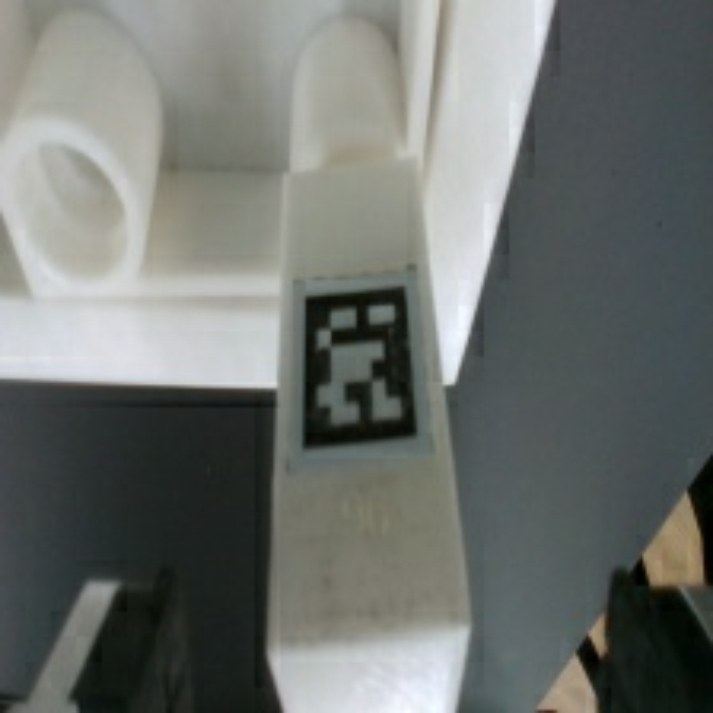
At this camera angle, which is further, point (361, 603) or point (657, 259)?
point (657, 259)

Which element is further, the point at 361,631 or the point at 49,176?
the point at 49,176

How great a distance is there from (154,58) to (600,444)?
20.9 centimetres

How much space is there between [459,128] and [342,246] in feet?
0.115

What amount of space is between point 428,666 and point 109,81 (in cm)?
10.3

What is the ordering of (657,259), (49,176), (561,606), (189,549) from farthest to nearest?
(561,606) > (189,549) > (657,259) > (49,176)

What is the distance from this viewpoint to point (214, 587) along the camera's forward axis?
279 mm

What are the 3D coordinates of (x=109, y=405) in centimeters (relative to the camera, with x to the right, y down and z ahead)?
(-10.1, 1.2, 20.3)

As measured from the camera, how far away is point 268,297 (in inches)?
5.46

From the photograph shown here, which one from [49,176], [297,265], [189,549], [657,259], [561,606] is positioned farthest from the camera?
[561,606]

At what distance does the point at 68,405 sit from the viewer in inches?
7.91

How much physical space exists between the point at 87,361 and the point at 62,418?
76 millimetres

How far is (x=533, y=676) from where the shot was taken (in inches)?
14.95

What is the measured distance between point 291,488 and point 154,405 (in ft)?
0.462

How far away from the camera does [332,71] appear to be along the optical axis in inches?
4.96

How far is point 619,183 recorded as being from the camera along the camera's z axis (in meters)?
0.167

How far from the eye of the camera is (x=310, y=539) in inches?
3.15

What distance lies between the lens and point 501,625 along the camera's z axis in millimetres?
331

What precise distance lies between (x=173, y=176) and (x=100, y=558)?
0.160 metres

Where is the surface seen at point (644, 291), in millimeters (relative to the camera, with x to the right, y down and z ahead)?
(108, -13, 192)

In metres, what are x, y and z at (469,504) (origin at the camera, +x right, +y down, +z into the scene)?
(0.055, 0.044, 0.256)

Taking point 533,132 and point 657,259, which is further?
point 657,259

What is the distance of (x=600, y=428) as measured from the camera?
0.761 ft
